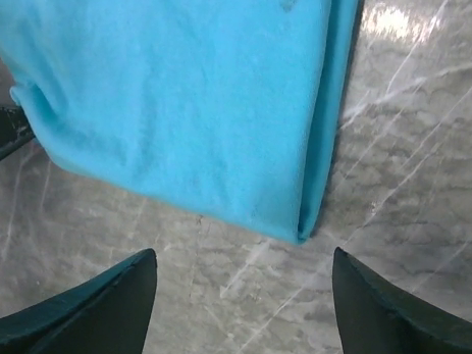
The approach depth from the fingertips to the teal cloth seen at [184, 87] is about 8.3 centimeters.
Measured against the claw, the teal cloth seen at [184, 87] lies left.
